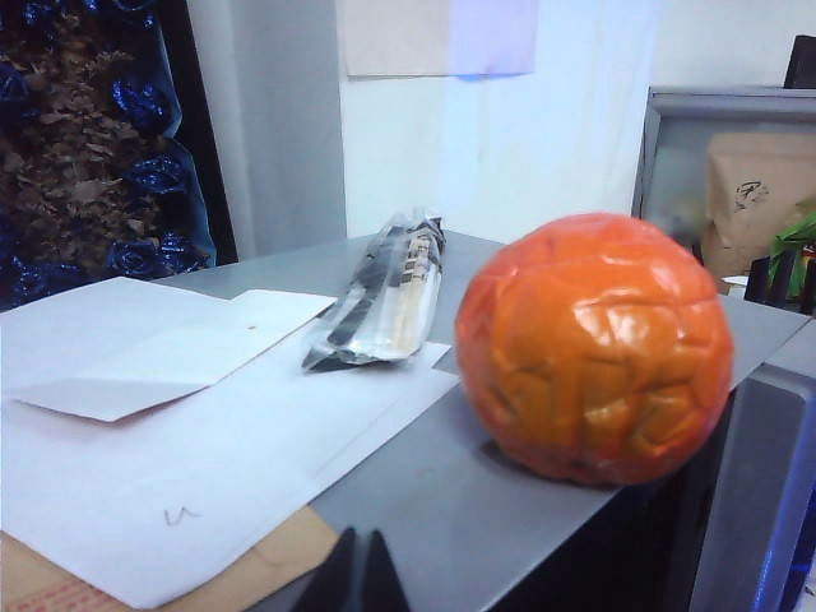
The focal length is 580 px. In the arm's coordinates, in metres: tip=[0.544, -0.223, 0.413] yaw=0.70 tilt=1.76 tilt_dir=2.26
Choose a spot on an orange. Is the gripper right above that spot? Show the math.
Orange: at (593, 347)
Where the gripper would land: below the image
Offset right in the image ≈ 0.050 m
Offset up in the image ≈ 0.049 m
Image right, in the arm's axes = (cos(yaw), sin(yaw)) = (cos(0.70), sin(0.70)) = (0.765, 0.644)
Image up, in the arm's axes = (-sin(yaw), cos(yaw)) = (-0.644, 0.765)
Move = offset right × image right + offset up × image up = 0.050 × (0.765, 0.644) + 0.049 × (-0.644, 0.765) = (0.007, 0.070) m
Target = tip + move = (0.544, -0.223) + (0.007, 0.070) = (0.551, -0.153) m
Distance to move = √(0.007² + 0.070²) = 0.070 m
Lined up (within 0.02 m)? 0.070 ≥ 0.02, so no
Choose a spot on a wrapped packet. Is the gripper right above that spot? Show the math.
Wrapped packet: at (381, 292)
Where the gripper would land: below the image
Offset right in the image ≈ -0.013 m
Offset up in the image ≈ 0.207 m
Image right, in the arm's axes = (cos(yaw), sin(yaw)) = (cos(0.70), sin(0.70)) = (0.765, 0.644)
Image up, in the arm's axes = (-sin(yaw), cos(yaw)) = (-0.644, 0.765)
Move = offset right × image right + offset up × image up = -0.013 × (0.765, 0.644) + 0.207 × (-0.644, 0.765) = (-0.143, 0.150) m
Target = tip + move = (0.544, -0.223) + (-0.143, 0.150) = (0.401, -0.073) m
Distance to move = √((-0.143)² + 0.150²) = 0.207 m
Lined up (within 0.02 m)? 0.207 ≥ 0.02, so no
